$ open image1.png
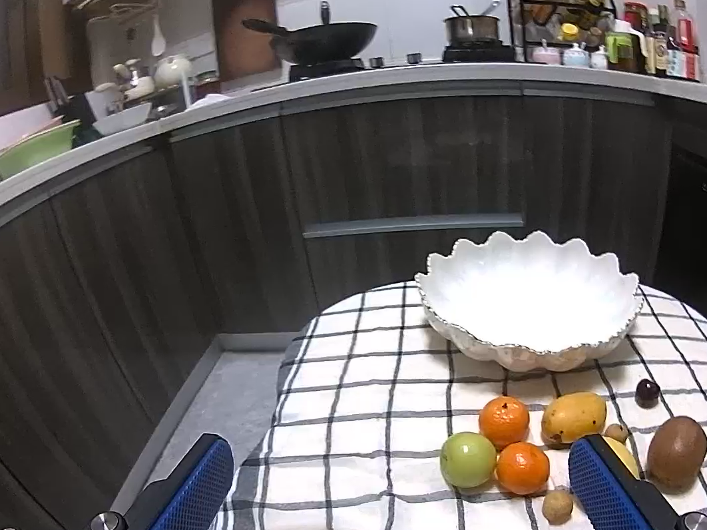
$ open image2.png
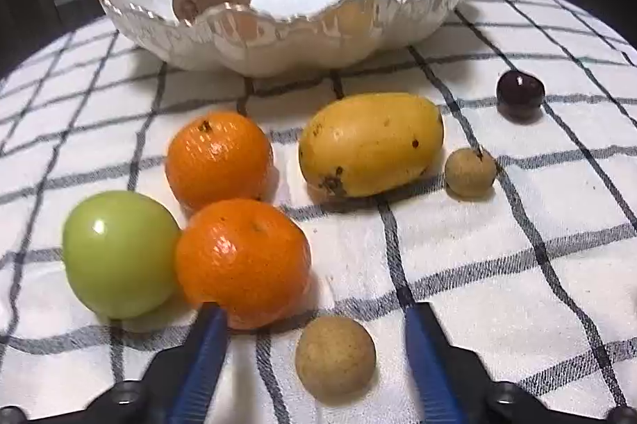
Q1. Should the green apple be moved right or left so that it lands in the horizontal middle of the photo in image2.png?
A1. Right

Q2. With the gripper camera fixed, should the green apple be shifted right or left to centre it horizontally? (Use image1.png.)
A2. Left

